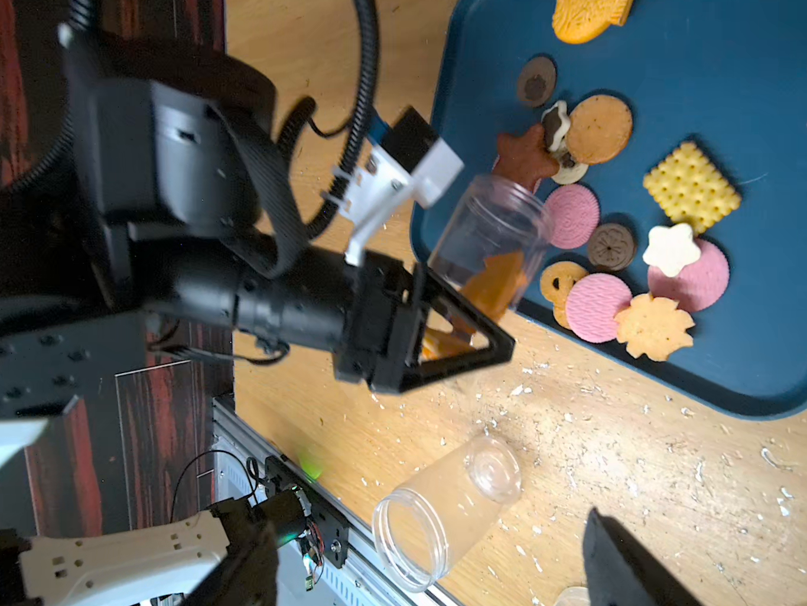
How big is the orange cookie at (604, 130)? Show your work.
Actual span ≈ 3.8 cm
Opposite edges: (570, 124), (630, 135)
Apparent span = √((630 − 570)² + (135 − 124)²) = 61 px
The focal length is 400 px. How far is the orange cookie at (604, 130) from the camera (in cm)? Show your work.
Distance from the camera = focal length × actual span / apparent span = 400 × 3.8 / 61 = 24.9 cm
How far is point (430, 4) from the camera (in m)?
0.348
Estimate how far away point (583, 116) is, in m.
0.265
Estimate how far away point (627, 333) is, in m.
0.259
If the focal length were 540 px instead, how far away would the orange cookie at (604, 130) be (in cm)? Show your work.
Distance from the camera = focal length × actual span / apparent span = 540 × 3.8 / 61 = 33.6 cm
